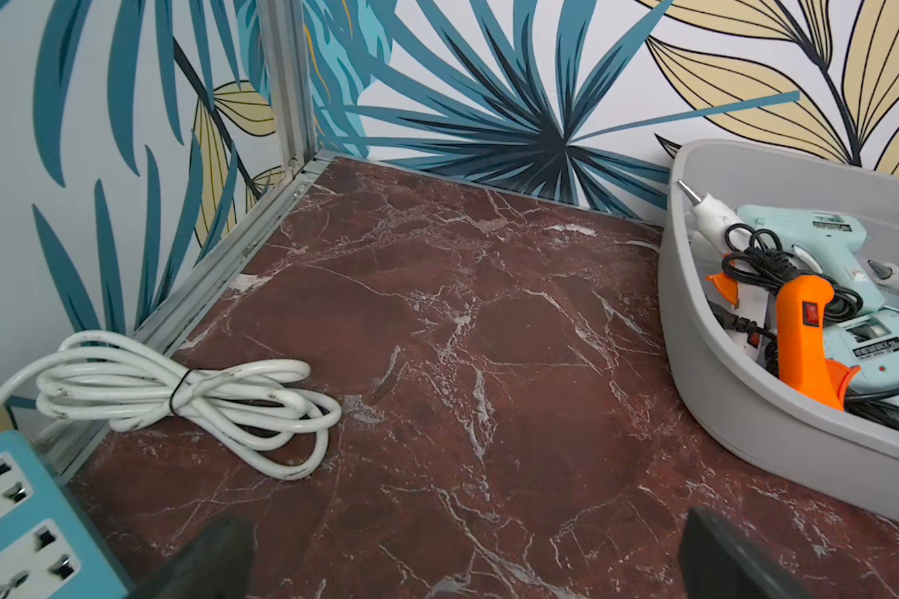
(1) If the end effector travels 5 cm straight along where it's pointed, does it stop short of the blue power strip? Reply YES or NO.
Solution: YES.
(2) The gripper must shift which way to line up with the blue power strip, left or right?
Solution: I'd say left.
